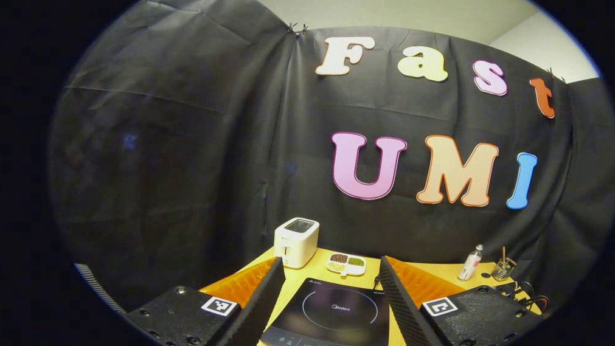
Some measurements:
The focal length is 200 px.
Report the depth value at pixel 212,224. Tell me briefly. I'd estimate 66.3 cm.
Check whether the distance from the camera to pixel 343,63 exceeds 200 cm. no
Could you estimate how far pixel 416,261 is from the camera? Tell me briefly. Approximately 70.2 cm.
